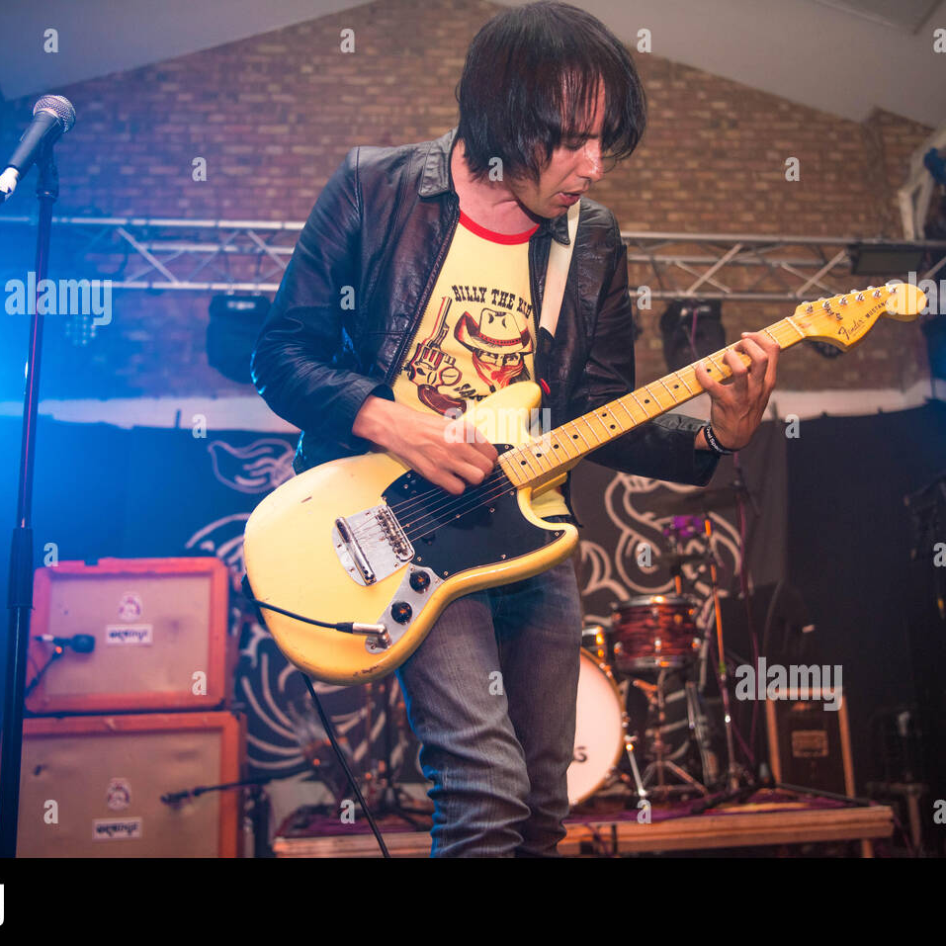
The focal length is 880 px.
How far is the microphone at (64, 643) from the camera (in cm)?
414.8
